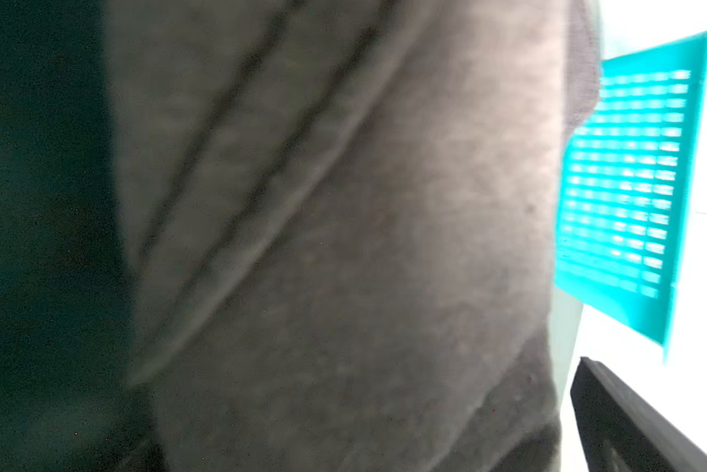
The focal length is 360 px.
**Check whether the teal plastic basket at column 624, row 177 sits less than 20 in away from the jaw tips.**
Yes

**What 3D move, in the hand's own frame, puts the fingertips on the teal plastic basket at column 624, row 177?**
Right: 8.0 in, down: 1.9 in, forward: 8.8 in

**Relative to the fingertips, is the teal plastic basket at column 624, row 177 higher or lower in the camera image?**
Higher

